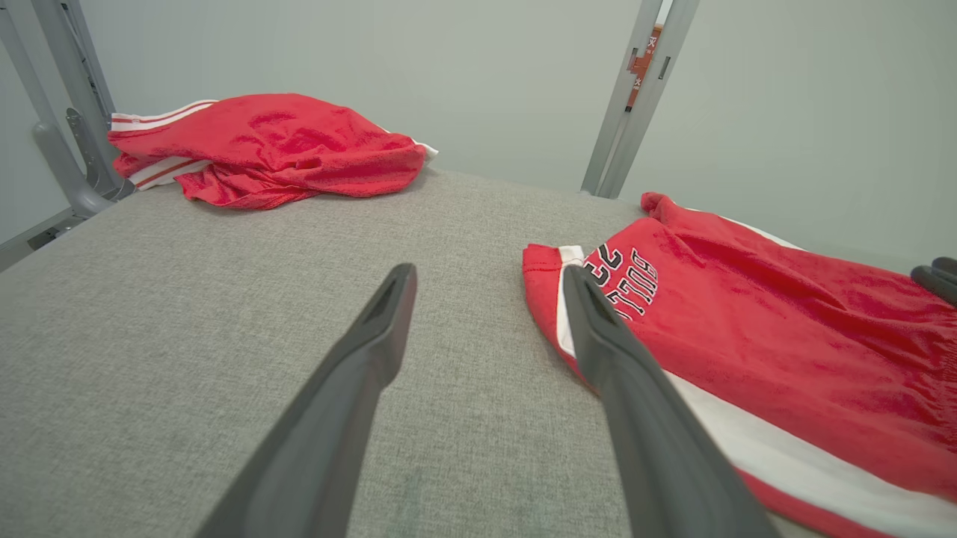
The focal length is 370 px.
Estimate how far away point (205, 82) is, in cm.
67.2
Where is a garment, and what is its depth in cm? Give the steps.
Location: (257, 152)
Edge pixels: (115, 168), (404, 135)
Span in pixels = √((404 - 115)² + (168 - 135)²) = 291 px
Actual span ≈ 26.2 cm
Distance from the camera = focal length · actual span / span in pixels = 370 · 26.2 / 291 = 33.3 cm
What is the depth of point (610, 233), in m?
0.339
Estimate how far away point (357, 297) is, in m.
0.230
